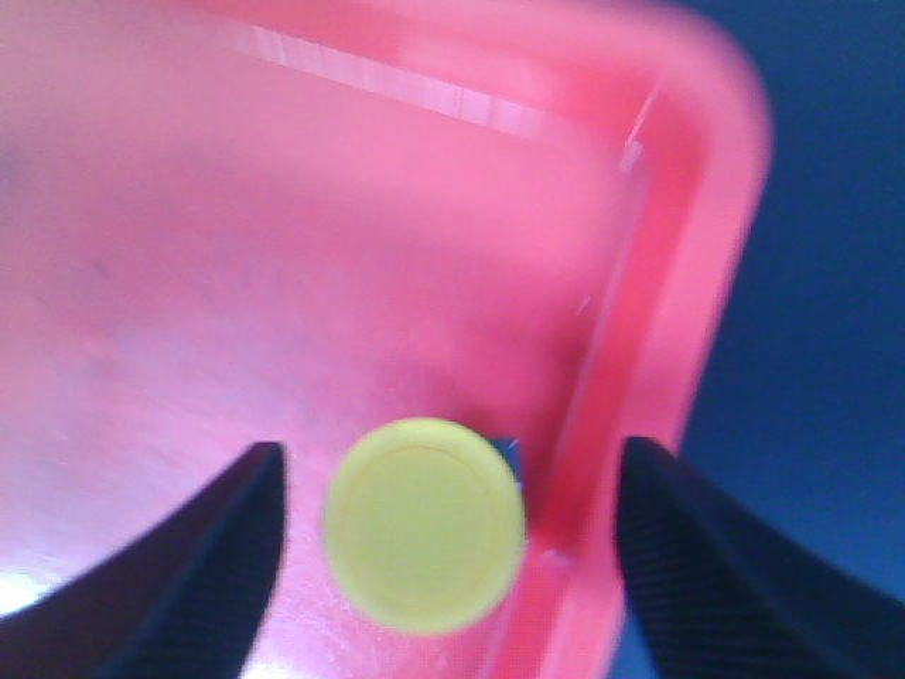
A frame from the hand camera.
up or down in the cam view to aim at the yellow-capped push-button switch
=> It has to go down to point at the yellow-capped push-button switch.
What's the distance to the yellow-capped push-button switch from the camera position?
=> It's 13.7cm away.
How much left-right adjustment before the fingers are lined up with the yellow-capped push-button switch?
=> Should be 0.5cm left.
